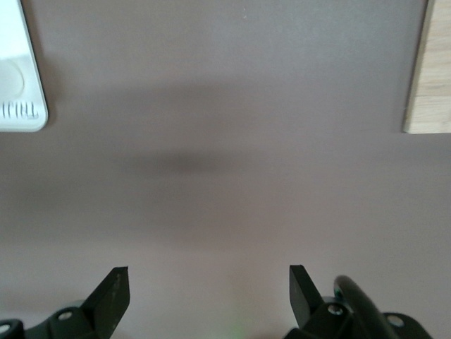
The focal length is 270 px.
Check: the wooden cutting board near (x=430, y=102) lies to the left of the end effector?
No

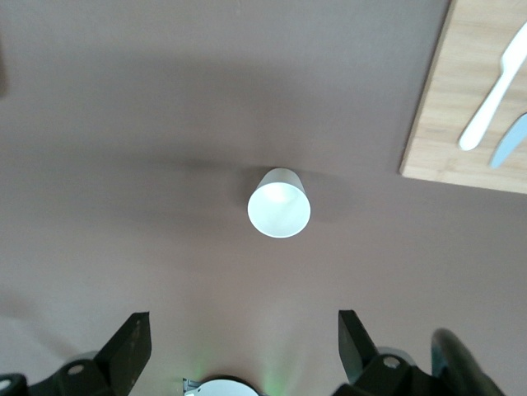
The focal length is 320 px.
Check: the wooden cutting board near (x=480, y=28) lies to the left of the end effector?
No

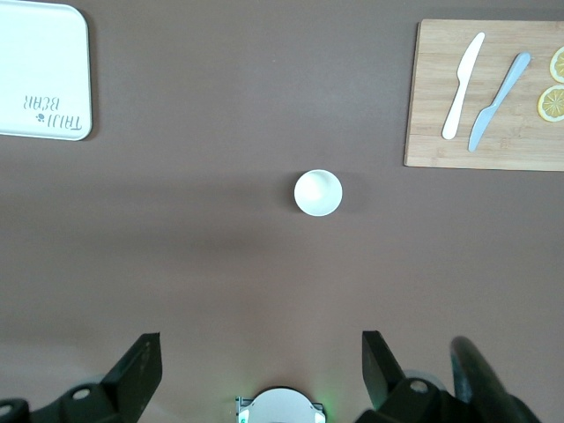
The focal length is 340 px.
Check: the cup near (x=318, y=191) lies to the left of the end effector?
No

